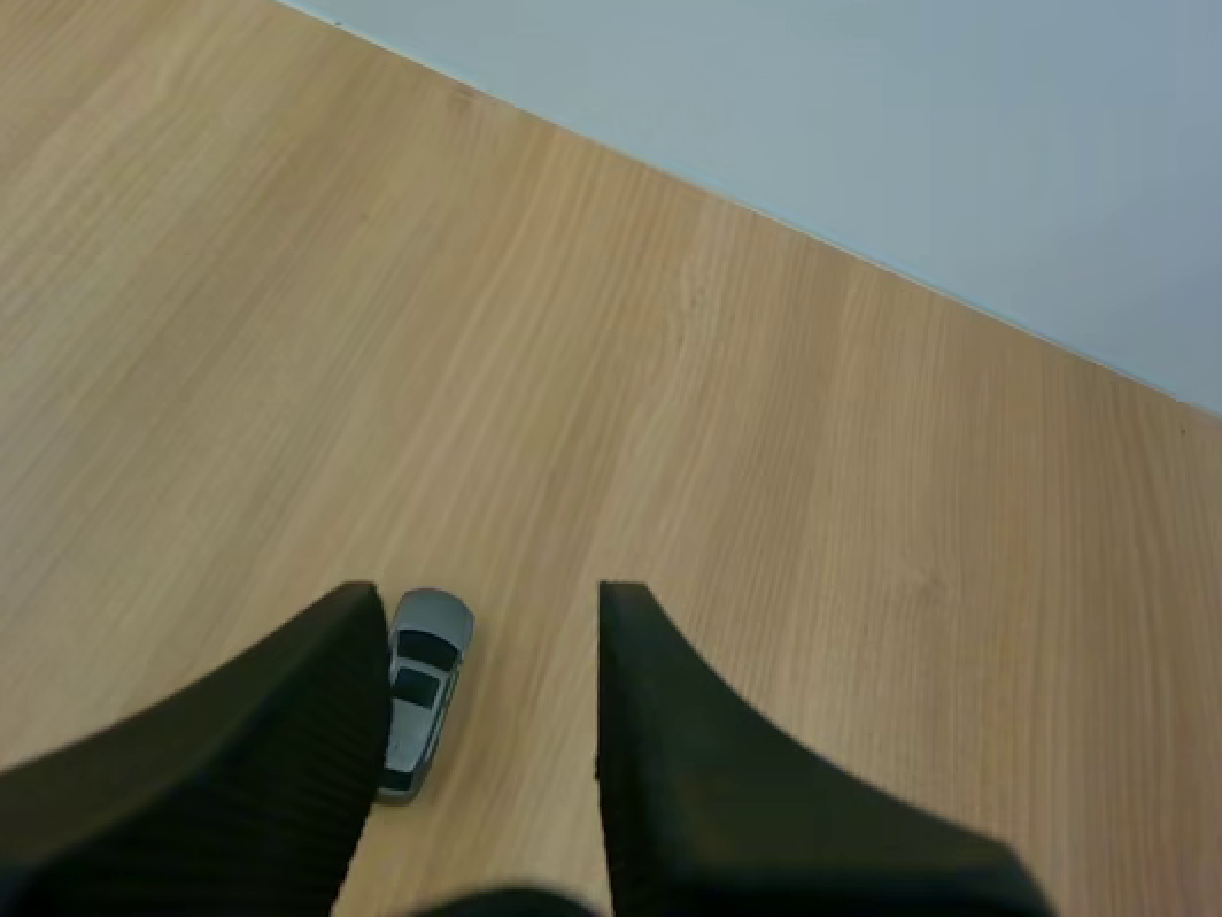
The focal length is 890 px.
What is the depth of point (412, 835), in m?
0.274
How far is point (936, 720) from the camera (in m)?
0.342
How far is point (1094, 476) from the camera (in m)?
0.428
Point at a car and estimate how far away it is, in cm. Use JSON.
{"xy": [432, 628], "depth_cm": 29.1}
